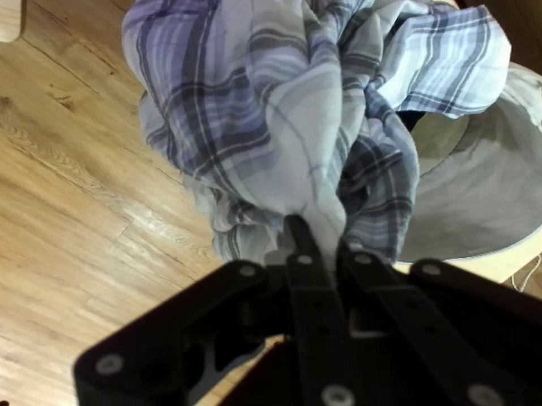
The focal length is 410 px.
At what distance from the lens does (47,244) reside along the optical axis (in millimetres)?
1329

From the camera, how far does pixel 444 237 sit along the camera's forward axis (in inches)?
23.78

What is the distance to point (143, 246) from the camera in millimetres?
1418

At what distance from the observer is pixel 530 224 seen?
21.47 inches

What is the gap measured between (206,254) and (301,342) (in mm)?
1439

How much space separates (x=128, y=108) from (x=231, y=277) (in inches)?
46.37

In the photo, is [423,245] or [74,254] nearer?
[423,245]

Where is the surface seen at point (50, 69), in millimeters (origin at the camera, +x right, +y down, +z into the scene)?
(-598, -363, 1081)

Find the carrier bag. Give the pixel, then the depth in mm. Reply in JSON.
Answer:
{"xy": [484, 208], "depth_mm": 612}

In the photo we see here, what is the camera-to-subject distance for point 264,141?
17.9 centimetres

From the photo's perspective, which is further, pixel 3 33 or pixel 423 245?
pixel 3 33

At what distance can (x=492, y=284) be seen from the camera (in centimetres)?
11.9

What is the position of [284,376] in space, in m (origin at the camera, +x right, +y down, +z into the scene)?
(0.003, 0.035, 0.084)

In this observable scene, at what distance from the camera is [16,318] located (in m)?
1.434

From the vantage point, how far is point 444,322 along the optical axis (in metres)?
0.095

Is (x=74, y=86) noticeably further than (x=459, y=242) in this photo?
Yes

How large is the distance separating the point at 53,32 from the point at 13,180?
46.5cm

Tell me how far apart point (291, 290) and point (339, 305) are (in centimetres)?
1.3
